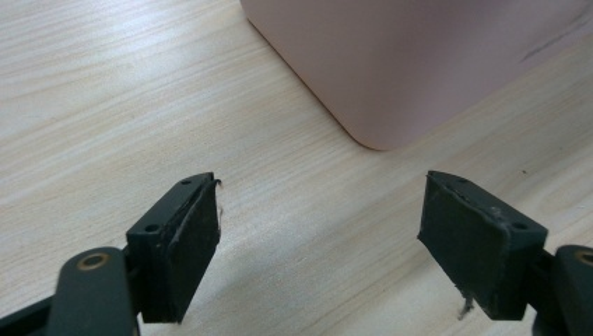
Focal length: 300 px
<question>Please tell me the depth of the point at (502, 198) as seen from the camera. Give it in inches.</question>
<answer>5.5 inches</answer>
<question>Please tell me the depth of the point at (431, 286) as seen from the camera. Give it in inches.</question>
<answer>4.8 inches</answer>
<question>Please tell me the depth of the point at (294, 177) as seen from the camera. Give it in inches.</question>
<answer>5.6 inches</answer>
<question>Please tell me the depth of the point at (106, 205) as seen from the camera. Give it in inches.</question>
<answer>5.3 inches</answer>
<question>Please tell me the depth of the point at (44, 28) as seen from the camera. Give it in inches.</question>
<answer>7.4 inches</answer>
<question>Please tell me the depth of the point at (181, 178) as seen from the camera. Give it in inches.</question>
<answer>5.5 inches</answer>
